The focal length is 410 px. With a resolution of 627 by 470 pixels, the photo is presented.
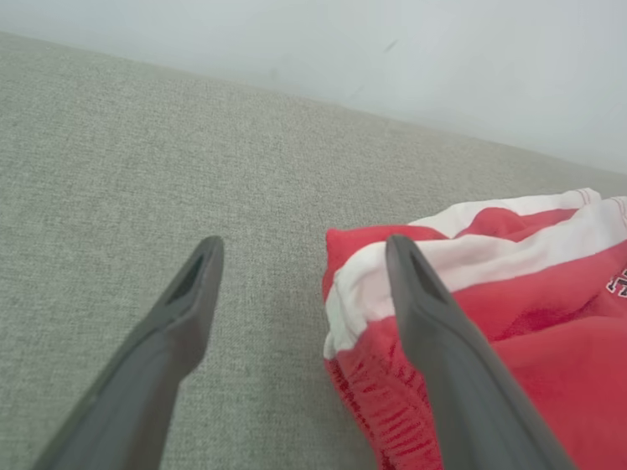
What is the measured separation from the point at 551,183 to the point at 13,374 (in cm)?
39.1

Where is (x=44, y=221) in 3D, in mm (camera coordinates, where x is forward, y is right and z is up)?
(164, -110, 5)

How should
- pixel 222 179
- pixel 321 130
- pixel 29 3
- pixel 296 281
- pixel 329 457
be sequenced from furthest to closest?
pixel 29 3, pixel 321 130, pixel 222 179, pixel 296 281, pixel 329 457

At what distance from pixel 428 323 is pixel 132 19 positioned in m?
0.464

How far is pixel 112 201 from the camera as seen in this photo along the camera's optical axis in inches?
7.18

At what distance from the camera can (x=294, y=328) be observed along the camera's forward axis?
171 millimetres

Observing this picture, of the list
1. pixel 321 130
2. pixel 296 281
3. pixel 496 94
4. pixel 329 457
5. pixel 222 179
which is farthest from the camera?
pixel 496 94

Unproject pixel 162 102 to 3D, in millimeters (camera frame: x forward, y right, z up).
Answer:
(247, -91, 80)

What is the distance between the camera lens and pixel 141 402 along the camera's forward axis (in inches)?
2.52

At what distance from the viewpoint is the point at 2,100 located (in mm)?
203

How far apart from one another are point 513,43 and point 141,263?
1.608ft

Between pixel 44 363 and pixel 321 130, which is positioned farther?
pixel 321 130

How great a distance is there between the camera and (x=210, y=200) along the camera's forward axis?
0.202m

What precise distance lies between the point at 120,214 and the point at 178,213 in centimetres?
2.5

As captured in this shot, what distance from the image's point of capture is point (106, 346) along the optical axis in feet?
0.463

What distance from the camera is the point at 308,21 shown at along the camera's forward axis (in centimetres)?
43.7

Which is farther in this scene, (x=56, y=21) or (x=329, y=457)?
(x=56, y=21)

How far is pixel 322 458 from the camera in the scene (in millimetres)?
143

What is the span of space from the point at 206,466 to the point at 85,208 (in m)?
0.117

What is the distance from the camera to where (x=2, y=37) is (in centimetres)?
24.3

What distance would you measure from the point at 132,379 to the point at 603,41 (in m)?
0.610

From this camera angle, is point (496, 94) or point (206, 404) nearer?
point (206, 404)

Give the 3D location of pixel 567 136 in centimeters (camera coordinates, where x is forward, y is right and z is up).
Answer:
(57.9, 35.8, 13.8)
